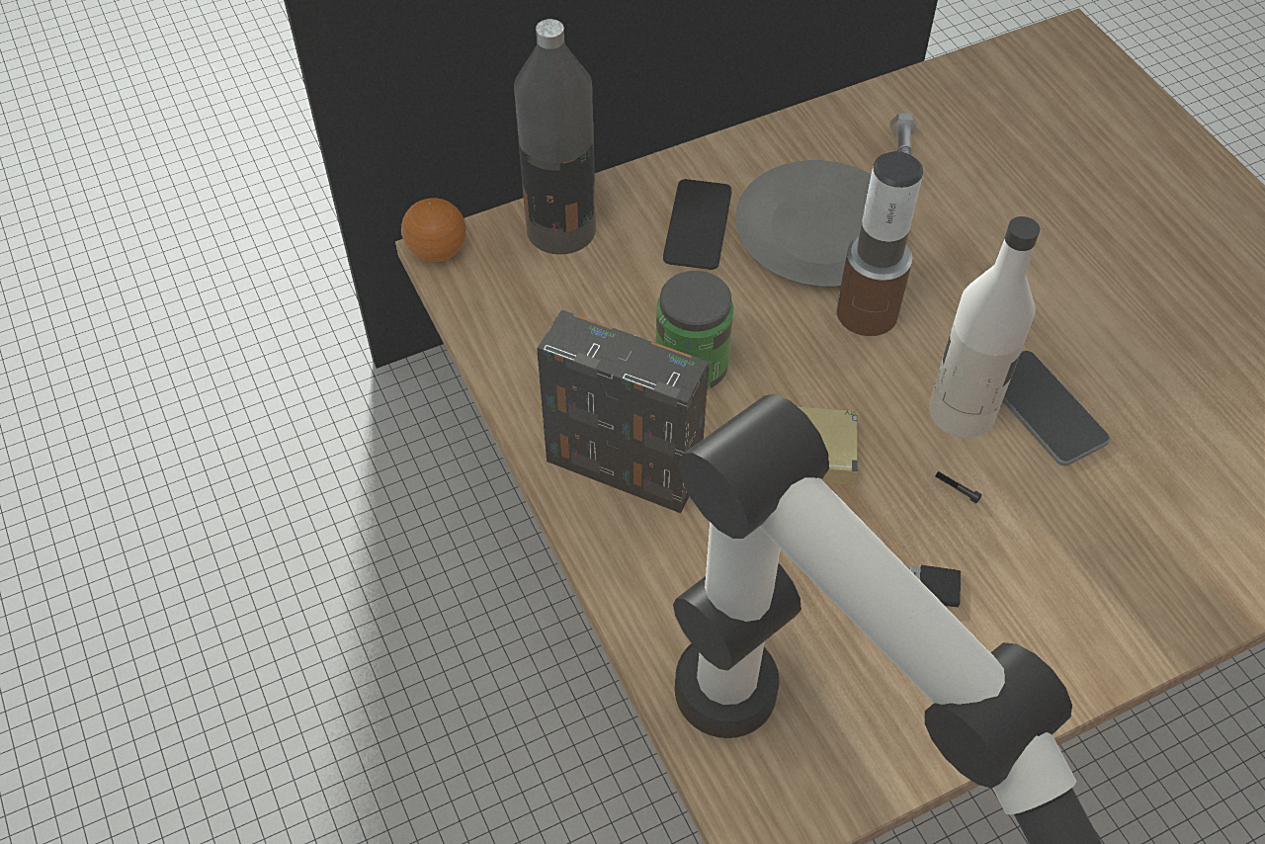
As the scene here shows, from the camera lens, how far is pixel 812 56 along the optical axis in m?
2.29

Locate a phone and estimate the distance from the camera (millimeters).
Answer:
(1052, 412), 1558 millimeters

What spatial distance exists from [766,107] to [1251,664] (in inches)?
46.23

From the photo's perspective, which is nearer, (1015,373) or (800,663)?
(800,663)

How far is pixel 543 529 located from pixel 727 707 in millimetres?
301

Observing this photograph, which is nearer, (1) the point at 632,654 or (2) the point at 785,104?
(1) the point at 632,654

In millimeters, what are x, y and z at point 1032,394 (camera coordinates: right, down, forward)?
(458, -31, 1572)

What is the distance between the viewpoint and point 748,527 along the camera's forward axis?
100.6 cm

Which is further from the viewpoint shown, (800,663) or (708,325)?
(708,325)

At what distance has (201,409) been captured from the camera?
2.34 meters

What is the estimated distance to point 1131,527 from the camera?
4.856 ft

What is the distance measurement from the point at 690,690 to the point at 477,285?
0.60 m

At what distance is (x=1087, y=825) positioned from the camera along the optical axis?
1.04m

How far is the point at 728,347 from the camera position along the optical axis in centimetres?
155.3

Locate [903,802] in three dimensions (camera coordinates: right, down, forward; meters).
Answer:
(0.257, 0.362, 1.303)

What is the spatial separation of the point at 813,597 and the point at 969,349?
1.002 ft

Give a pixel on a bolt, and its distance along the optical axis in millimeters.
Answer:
[960,487], 1498 millimeters

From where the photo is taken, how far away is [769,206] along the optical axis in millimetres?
1745

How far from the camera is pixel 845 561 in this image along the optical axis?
1025mm
